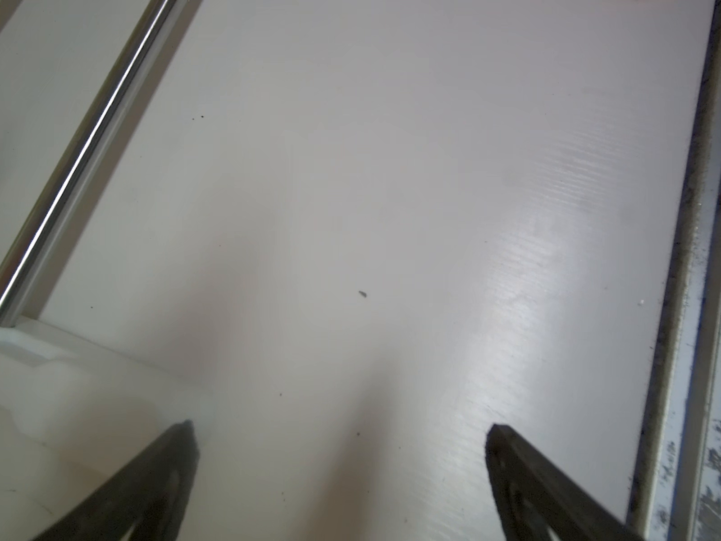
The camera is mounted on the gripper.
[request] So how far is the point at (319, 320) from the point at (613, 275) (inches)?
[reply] 6.6 inches or so.
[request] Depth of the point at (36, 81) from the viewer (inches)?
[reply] That's 8.6 inches.
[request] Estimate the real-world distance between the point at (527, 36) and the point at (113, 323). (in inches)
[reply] About 12.9 inches apart.
